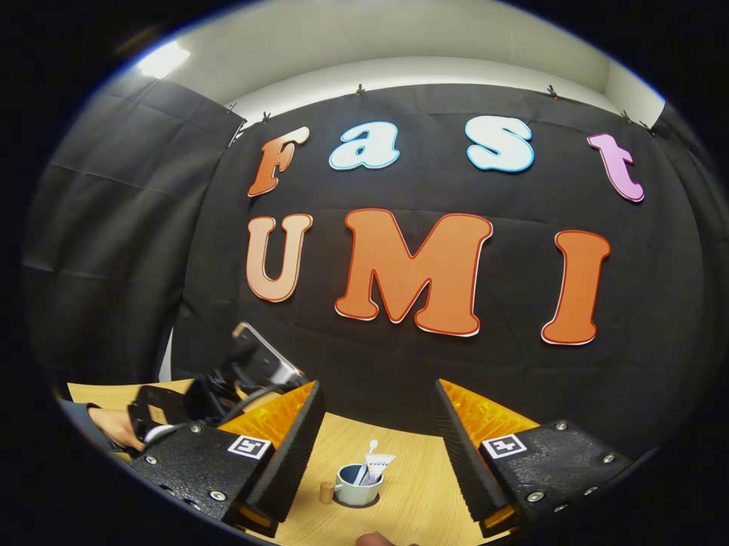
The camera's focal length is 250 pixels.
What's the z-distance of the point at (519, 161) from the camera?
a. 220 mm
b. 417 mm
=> b.
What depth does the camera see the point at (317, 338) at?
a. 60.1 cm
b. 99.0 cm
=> a.
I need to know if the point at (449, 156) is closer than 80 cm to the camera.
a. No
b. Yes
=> b.
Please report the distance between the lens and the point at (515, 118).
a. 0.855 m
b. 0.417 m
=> b.
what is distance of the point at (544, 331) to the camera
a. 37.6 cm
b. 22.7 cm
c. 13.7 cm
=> a.
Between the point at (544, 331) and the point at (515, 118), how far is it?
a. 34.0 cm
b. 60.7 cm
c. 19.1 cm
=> b.
